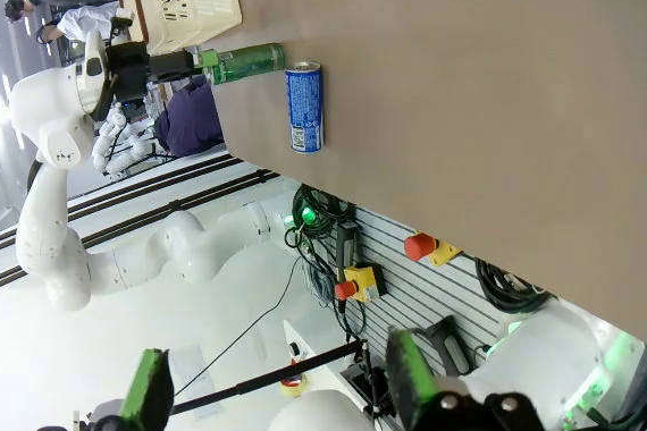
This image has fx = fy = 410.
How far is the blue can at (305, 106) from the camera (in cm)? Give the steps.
Real span ≈ 4.9 cm
Endpoints: (289, 108), (322, 106)
Span in the image = √((322 − 289)² + (108 − 106)²) = 33 px
Depth = focal length × real span / span in the image = 410 × 4.9 / 33 = 60.9 cm
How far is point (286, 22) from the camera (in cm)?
60.7
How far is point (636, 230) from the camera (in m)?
0.224
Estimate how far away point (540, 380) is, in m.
0.378
